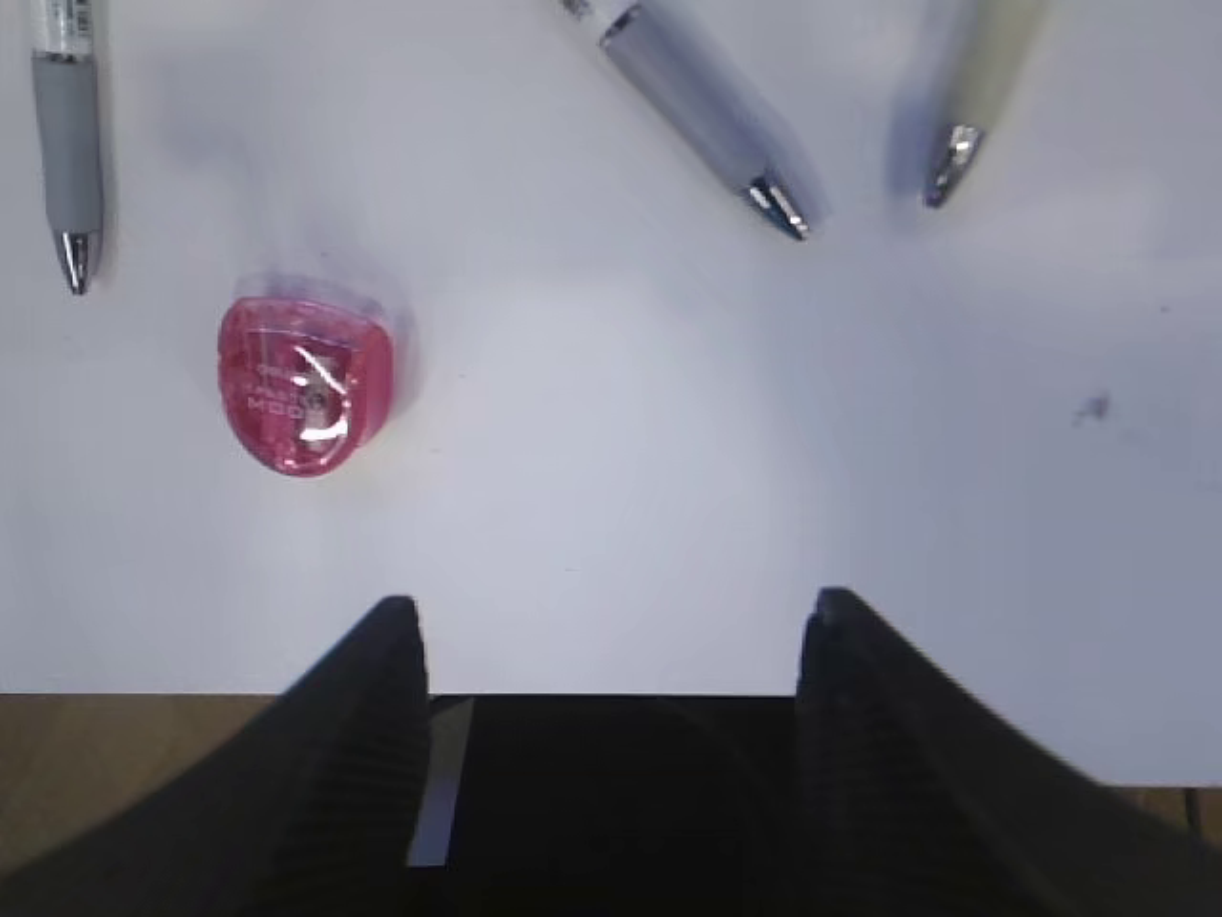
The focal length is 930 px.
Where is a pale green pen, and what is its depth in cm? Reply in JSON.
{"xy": [974, 86], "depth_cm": 17.7}
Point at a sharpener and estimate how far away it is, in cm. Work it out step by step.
Position in the image: (308, 383)
Edge pixels: (306, 298), (306, 476)
Size in the image = 476 - 298 = 178 px
Actual size ~ 4.2 cm
Distance = focal length * actual size / size in the image = 930 * 4.2 / 178 = 21.9 cm
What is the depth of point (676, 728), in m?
0.335
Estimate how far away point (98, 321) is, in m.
0.243
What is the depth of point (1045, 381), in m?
0.200
